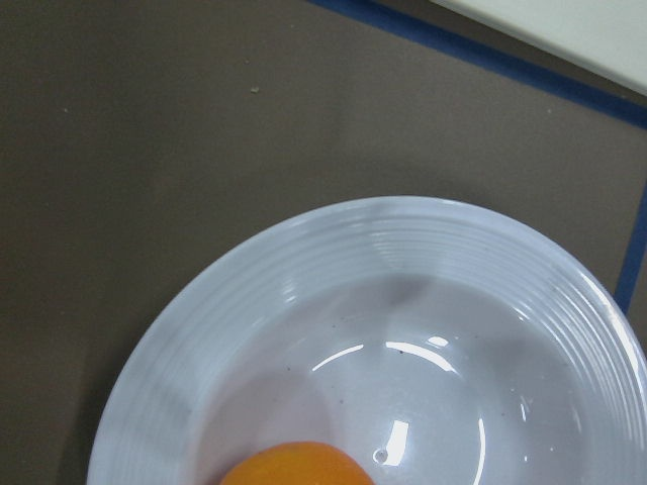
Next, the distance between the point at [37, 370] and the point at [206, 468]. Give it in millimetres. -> 76
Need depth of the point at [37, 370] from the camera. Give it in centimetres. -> 18.2
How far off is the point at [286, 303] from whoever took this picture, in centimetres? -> 16.8
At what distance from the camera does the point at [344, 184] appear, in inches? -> 7.8
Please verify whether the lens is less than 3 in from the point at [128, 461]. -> No.
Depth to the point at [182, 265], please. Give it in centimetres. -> 18.9
